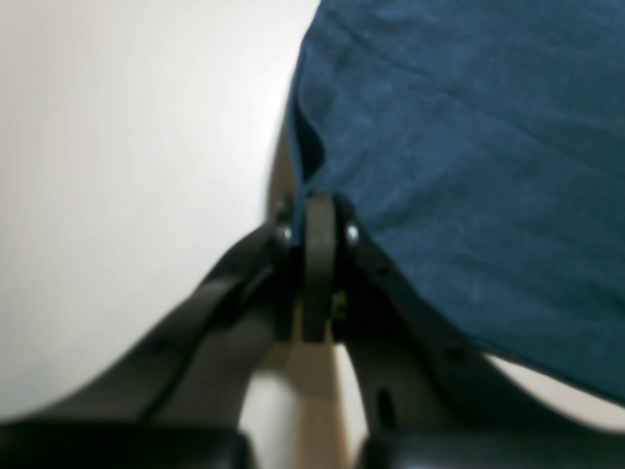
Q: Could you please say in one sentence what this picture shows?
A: A dark gripper is at the edge of a piece of dark blue fabric that lies on a pale, plain surface.
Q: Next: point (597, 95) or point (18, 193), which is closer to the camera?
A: Point (18, 193)
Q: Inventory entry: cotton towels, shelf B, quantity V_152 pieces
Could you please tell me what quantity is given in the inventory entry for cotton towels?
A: V_152 pieces
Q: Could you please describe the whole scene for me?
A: A piece of dark blue fabric lies across the right side of a pale, plain surface. A dark gripper reaches in from the bottom, with its tips at the edge of the fabric. The gripper looks blurry, and the left side of the surface is empty.
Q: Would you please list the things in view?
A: Dark blue fabric, a dark gripper, a pale surface.
